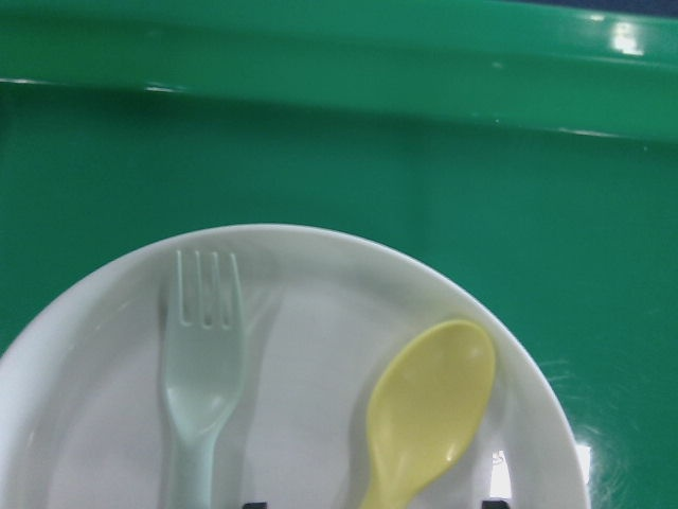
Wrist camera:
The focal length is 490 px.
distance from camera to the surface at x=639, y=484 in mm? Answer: 161
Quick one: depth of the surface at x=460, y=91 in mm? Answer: 148
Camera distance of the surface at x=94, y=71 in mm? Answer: 150
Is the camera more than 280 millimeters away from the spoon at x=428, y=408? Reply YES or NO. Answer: NO.
